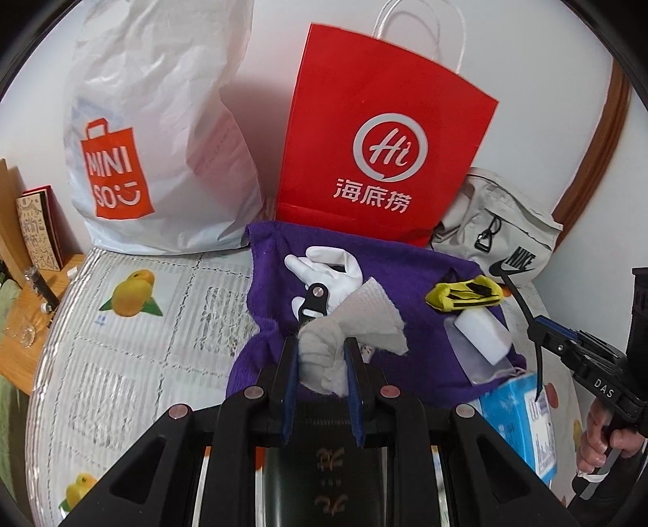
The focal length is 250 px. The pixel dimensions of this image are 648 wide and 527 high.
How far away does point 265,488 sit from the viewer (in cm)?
11.0

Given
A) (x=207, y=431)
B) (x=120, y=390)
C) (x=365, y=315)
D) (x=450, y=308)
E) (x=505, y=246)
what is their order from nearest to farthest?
1. (x=207, y=431)
2. (x=365, y=315)
3. (x=120, y=390)
4. (x=450, y=308)
5. (x=505, y=246)

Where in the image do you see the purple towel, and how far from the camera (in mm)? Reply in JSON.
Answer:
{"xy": [417, 283], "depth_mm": 332}

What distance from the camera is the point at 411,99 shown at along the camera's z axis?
0.192 meters

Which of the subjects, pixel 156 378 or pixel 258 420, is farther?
pixel 156 378

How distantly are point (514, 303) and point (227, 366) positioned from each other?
511 mm

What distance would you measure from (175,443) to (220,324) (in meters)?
0.194

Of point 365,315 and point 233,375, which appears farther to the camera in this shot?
point 233,375

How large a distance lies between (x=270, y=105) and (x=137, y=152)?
222 millimetres

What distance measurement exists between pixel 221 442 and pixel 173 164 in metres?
0.193

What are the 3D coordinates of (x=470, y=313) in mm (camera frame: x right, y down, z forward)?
(185, 39, 263)

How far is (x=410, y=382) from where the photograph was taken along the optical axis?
234 millimetres

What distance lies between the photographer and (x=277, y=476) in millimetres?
114

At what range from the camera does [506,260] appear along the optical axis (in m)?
0.344

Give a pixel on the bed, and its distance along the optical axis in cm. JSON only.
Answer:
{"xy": [134, 336], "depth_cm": 19.5}

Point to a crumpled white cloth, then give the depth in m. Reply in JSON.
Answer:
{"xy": [348, 324], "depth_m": 0.131}

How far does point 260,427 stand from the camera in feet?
0.212

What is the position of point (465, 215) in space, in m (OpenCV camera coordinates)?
(0.230, -0.104, 0.334)

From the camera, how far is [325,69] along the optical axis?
6.80 inches

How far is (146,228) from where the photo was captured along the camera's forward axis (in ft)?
0.660
